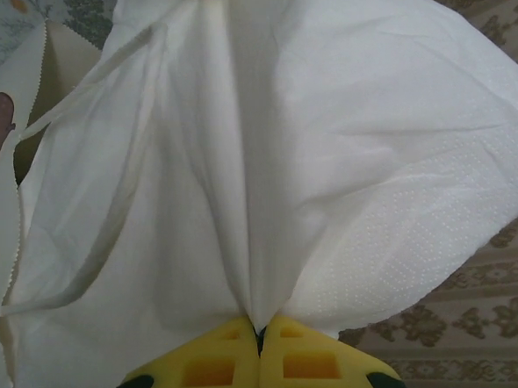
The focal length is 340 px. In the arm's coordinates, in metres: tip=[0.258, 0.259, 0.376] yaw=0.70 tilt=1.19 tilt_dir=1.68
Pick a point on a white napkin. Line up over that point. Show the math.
White napkin: pixel (322, 152)
Going straight down, the gripper lands at: (182, 340)
Gap right in the image ≈ -0.001 m
Gap up in the image ≈ 0.049 m
Image right, in the arm's axes = (cos(yaw), sin(yaw)) = (cos(0.70), sin(0.70)) = (0.765, 0.644)
Image up, in the arm's axes = (-sin(yaw), cos(yaw)) = (-0.644, 0.765)
Move = gap right · image right + gap up · image up = -0.001 · (0.765, 0.644) + 0.049 · (-0.644, 0.765) = (-0.032, 0.037) m
New position = tip + move = (0.258, 0.259) + (-0.032, 0.037) = (0.226, 0.296) m
Distance to move = √((-0.032)² + 0.037²) = 0.049 m
Lined up already (within 0.02 m)? 0.049 ≥ 0.02, so no
